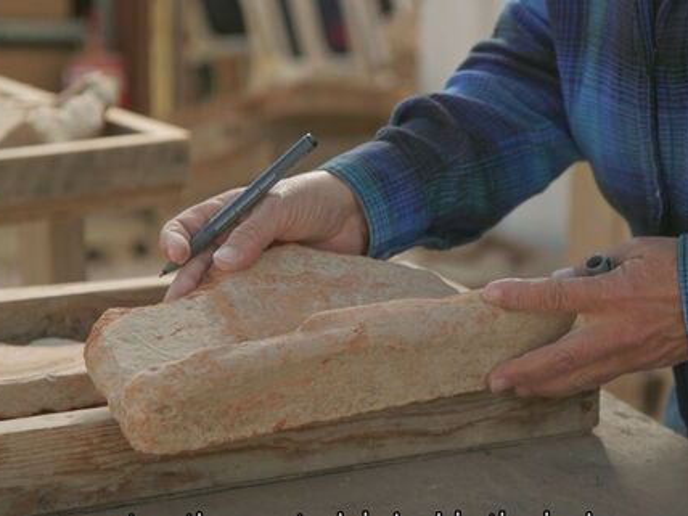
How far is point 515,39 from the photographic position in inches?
92.9

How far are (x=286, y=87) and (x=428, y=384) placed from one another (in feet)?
14.2

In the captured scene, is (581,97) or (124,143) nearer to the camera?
(581,97)

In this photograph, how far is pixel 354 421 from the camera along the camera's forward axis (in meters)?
1.87

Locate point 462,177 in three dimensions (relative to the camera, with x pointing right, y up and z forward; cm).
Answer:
(17, 12, 223)

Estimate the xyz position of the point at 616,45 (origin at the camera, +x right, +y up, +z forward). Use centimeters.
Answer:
(38, 30, 209)

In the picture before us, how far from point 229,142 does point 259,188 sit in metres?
4.15

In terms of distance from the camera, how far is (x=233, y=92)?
303 inches

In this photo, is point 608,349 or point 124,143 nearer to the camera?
point 608,349

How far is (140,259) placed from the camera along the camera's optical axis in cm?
641

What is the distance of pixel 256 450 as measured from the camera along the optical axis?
5.95ft

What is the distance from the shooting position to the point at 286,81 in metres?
6.26

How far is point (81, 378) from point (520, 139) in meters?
0.78

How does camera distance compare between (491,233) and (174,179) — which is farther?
(491,233)

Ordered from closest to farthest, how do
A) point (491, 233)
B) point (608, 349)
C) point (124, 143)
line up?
point (608, 349) → point (124, 143) → point (491, 233)

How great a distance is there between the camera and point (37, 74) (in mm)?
7309

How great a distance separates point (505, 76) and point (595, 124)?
21cm

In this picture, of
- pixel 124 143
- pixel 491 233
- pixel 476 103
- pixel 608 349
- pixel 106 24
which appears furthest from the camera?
pixel 106 24

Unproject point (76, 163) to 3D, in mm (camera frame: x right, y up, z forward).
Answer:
(-489, 174, 2778)

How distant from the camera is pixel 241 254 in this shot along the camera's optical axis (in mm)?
1937

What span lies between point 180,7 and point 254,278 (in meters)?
5.39

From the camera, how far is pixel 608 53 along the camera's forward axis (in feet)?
6.94

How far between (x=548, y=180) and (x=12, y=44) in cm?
540
